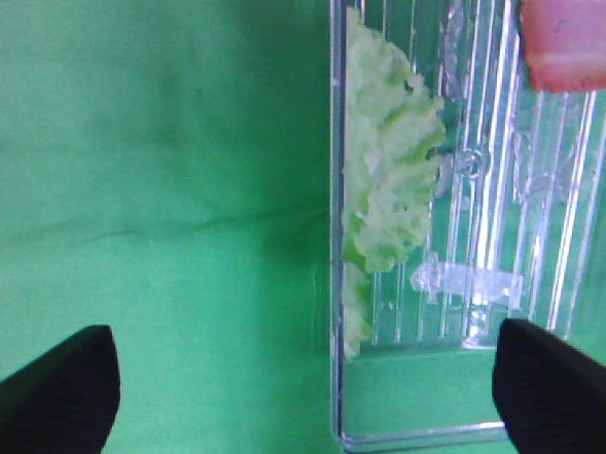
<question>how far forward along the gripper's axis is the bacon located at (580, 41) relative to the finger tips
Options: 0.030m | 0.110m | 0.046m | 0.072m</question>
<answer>0.110m</answer>
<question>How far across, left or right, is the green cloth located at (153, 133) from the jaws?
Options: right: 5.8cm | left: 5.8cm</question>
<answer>left: 5.8cm</answer>
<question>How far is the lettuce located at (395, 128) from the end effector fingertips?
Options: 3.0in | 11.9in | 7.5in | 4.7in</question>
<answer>4.7in</answer>
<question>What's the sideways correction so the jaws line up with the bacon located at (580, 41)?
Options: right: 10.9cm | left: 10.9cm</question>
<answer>right: 10.9cm</answer>
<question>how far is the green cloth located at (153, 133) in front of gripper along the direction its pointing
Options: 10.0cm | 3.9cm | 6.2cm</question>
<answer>10.0cm</answer>
